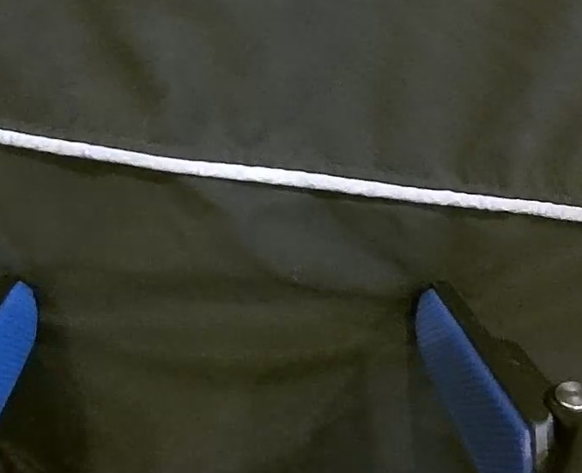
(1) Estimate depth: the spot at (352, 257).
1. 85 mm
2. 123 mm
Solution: 2.
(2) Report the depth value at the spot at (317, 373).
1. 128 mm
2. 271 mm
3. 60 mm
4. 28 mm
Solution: 1.
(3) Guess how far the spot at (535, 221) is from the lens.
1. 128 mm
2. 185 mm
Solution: 1.
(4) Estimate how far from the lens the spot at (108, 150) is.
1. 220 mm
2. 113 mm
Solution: 2.
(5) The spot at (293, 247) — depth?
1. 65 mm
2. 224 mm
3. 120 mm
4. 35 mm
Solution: 3.
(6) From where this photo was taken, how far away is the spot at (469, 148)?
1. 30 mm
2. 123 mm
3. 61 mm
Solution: 2.
